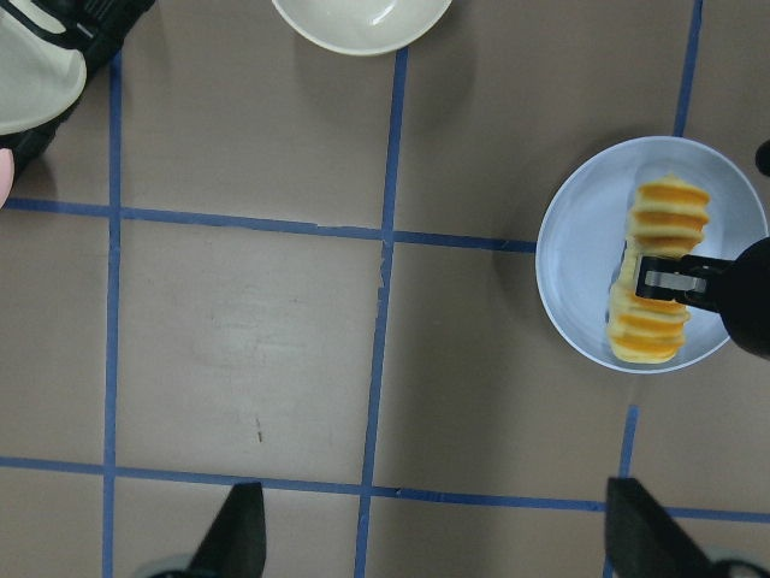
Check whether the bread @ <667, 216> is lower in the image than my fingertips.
no
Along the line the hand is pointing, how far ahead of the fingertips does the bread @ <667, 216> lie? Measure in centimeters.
29.7 cm
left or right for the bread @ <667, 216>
right
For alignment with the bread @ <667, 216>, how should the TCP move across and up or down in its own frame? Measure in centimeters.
right: 20.7 cm / up: 8.5 cm
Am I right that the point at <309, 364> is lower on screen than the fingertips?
no
